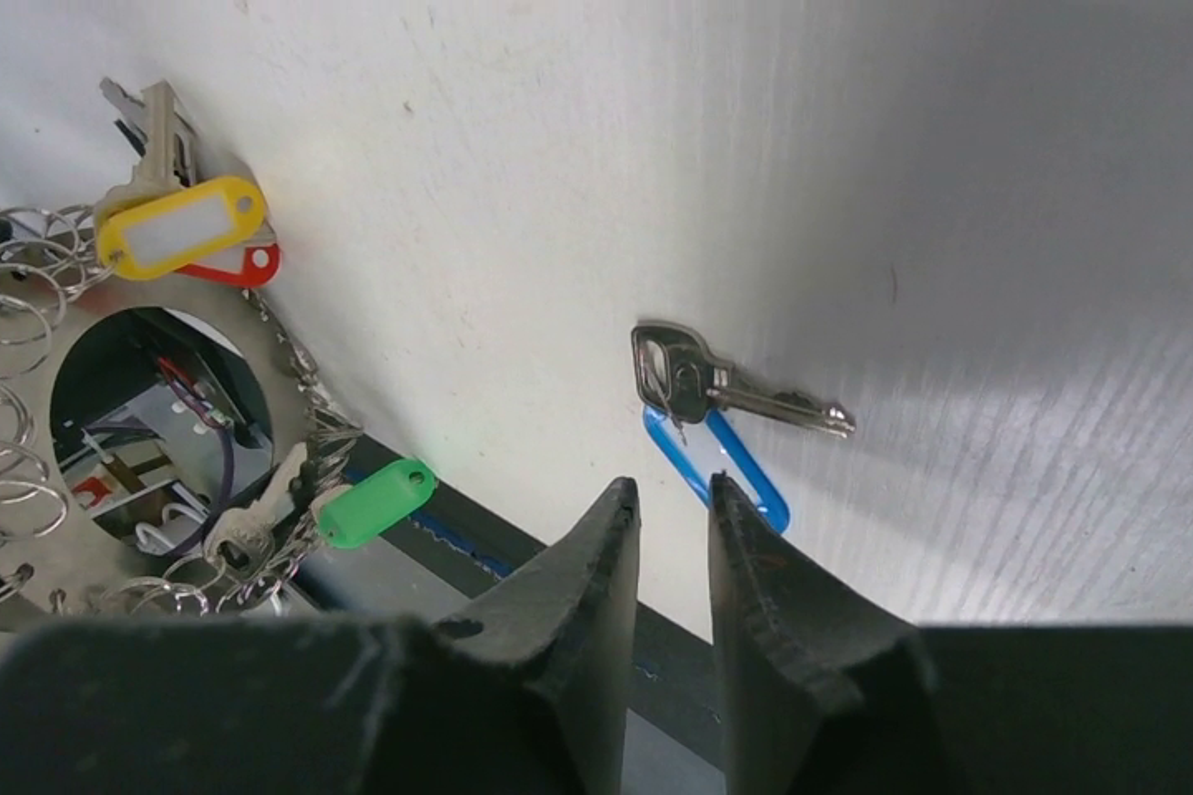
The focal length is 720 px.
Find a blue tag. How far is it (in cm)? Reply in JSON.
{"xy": [714, 454], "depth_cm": 17.0}
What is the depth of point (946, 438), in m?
0.126
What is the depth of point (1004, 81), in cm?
8.6
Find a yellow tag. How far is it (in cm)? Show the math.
Location: (188, 224)
Edge pixels: (169, 194), (193, 261)
Size in pixels = sqrt((193 - 169)^2 + (261 - 194)^2) = 71 px
Real size ≈ 2.0 cm
Distance = focal length * real size / size in pixels = 720 * 2.0 / 71 = 20.3 cm
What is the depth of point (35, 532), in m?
0.193
